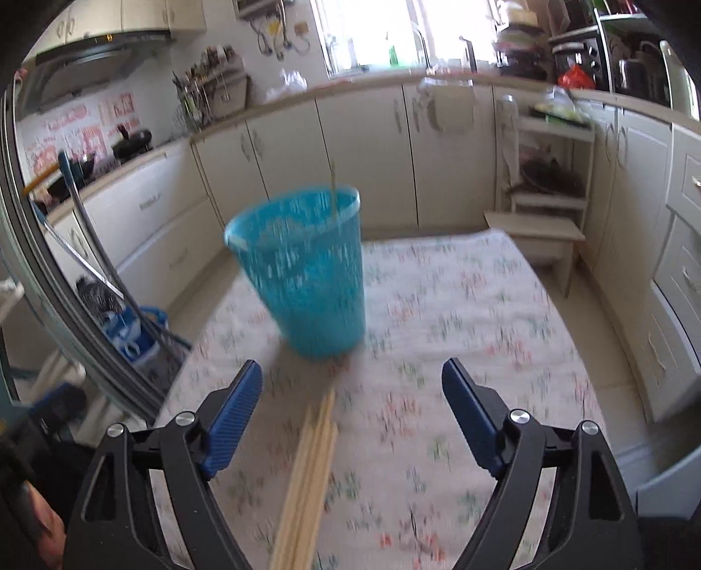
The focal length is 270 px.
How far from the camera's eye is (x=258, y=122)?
103.8cm

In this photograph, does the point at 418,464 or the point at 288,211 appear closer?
the point at 418,464

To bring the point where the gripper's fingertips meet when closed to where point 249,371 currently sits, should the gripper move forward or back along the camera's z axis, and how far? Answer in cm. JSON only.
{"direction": "back", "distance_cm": 2.4}

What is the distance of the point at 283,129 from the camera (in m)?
1.051

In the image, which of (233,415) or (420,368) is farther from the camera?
(420,368)

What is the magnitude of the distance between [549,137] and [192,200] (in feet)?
5.771

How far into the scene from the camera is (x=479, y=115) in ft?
2.707

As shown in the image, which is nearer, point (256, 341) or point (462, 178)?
point (256, 341)

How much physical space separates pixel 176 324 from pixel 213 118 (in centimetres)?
136.6

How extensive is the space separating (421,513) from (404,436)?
0.076 meters

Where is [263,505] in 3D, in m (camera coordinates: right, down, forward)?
(-0.078, 0.187, 0.174)

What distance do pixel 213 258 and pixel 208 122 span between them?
973 mm

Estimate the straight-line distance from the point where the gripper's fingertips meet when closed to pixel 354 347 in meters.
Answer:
0.183

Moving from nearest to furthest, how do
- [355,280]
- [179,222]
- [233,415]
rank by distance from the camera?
[233,415]
[355,280]
[179,222]

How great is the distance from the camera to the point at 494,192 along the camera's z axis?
1025mm

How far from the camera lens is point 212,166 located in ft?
4.028

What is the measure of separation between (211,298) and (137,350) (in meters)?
0.667

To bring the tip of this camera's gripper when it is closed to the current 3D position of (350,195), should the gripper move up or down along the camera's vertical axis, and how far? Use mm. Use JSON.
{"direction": "up", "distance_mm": 135}

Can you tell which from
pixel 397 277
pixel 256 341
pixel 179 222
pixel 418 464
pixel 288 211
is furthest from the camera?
pixel 179 222

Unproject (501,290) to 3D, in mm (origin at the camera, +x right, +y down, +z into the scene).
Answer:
(204, -5, 328)

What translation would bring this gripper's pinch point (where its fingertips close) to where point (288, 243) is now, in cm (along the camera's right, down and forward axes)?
(-5.0, -7.5, 6.8)

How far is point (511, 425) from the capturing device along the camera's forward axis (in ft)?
0.212

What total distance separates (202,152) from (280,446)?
1.531 m

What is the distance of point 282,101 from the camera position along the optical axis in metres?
0.957

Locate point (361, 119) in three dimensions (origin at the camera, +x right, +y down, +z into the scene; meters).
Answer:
(0.038, -0.734, 0.963)

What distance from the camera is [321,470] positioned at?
20.1 cm

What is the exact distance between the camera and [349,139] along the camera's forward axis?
3.398 ft
